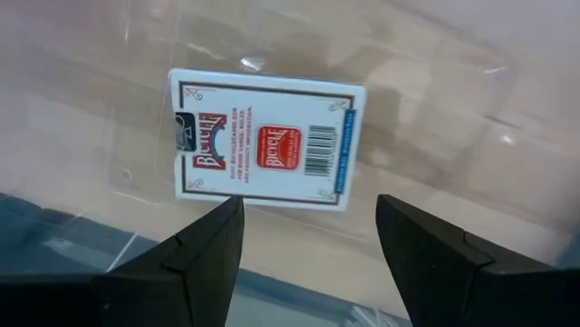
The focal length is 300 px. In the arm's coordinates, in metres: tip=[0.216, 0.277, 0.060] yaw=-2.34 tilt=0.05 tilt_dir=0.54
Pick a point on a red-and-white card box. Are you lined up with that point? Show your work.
Red-and-white card box: pixel (267, 141)
Spot straight below the gripper: (313, 168)
Gap right in the image ≈ -0.023 m
Gap up in the image ≈ 0.014 m
Image right, in the arm's axes = (cos(yaw), sin(yaw)) = (cos(-2.34), sin(-2.34)) = (-0.696, -0.718)
Image up, in the arm's axes = (-sin(yaw), cos(yaw)) = (0.718, -0.696)
Move = gap right * image right + gap up * image up = -0.023 * (-0.696, -0.718) + 0.014 * (0.718, -0.696) = (0.026, 0.007) m
New position = tip + move = (0.216, 0.277) + (0.026, 0.007) = (0.242, 0.284) m
Distance to move = sqrt(0.026^2 + 0.007^2) = 0.027 m
Lined up (within 0.02 m)? 0.027 >= 0.02, so no
